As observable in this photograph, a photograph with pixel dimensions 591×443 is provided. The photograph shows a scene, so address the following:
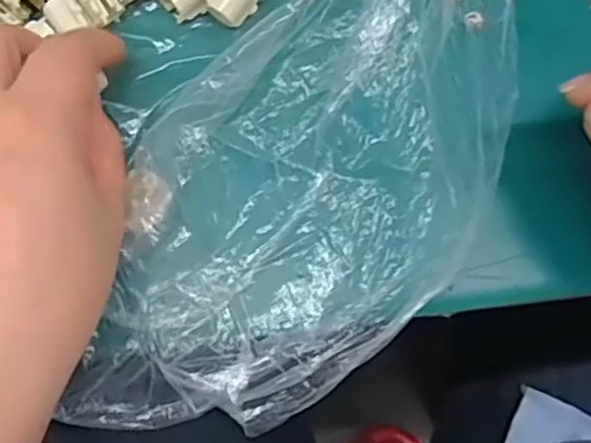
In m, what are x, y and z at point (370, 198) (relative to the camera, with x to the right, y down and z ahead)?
(0.027, -0.009, 0.250)

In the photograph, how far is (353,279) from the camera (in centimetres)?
24.4

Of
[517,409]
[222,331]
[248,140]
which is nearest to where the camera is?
[222,331]

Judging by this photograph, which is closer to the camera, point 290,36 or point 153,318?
point 153,318

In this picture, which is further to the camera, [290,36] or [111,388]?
[290,36]

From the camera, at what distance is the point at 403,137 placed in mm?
247

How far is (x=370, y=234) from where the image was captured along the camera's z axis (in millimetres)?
247

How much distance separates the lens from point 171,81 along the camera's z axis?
25.1cm

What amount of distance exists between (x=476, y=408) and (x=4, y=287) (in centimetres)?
40.2

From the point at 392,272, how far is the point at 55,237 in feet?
0.379

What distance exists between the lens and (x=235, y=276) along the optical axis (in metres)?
0.240

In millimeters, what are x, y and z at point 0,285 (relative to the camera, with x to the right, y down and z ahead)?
(-78, 17, 175)

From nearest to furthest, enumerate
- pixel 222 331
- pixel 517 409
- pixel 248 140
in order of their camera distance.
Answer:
pixel 222 331
pixel 248 140
pixel 517 409

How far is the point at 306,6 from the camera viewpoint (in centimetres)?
26.2

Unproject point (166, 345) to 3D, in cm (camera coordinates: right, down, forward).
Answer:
(-4.3, 4.1, 22.7)

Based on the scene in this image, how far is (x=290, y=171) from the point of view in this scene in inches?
9.87

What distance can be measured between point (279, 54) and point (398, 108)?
0.162ft

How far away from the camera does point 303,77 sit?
25.9cm

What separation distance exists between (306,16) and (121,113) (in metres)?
0.081

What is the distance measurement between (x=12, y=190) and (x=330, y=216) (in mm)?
116

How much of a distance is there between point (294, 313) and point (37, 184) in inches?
4.03

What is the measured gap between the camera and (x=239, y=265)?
24.1cm

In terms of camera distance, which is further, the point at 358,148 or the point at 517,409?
the point at 517,409
